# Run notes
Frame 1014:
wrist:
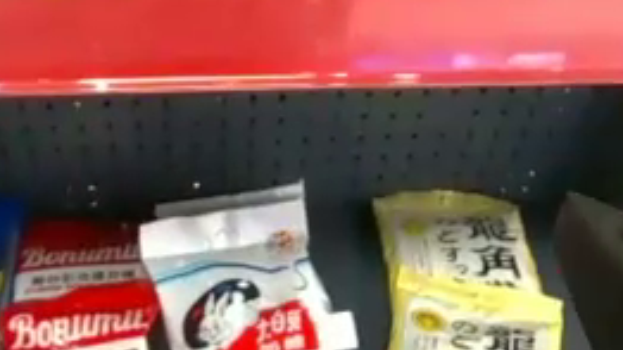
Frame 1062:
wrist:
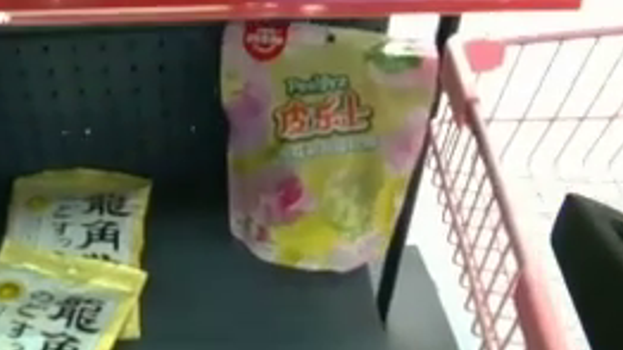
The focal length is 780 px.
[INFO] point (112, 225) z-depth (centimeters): 66.9
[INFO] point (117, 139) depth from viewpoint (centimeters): 70.7
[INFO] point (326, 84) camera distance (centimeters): 62.5
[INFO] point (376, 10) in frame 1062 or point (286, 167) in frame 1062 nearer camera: point (376, 10) in frame 1062
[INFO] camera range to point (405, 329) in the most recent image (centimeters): 119.0
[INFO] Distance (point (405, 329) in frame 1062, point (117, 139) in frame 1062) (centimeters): 63.4
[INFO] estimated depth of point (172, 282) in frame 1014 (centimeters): 60.3
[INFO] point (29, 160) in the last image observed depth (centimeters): 70.8
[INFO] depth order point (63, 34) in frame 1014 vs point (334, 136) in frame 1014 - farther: point (334, 136) in frame 1014
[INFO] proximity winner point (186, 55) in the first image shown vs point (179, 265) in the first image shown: point (186, 55) in the first image shown
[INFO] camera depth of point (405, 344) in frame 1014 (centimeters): 62.1
